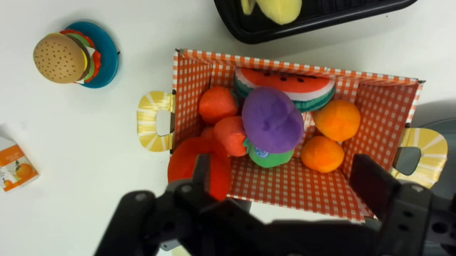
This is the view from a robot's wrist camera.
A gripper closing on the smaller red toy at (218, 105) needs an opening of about 2.0 inches.
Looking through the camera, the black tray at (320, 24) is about 12.6 inches away.
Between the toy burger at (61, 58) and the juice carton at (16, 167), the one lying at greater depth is the juice carton.
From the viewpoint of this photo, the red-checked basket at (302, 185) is 14.2 inches away.
